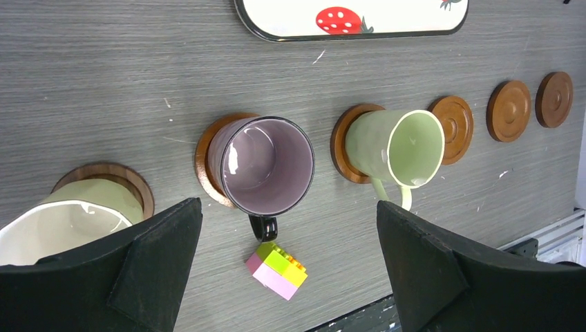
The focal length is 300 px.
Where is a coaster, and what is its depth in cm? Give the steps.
Location: (556, 86)
Opposite edges: (554, 72), (554, 127)
Size in the image = 127 - 72 = 55 px
True size ≈ 10.9 cm
Depth = focal length × true size / size in the image = 300 × 10.9 / 55 = 59.5 cm
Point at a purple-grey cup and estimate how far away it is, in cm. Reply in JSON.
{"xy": [261, 162], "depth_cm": 35.8}
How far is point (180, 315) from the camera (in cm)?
34.8
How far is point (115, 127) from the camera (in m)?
0.29
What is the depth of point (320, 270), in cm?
42.3
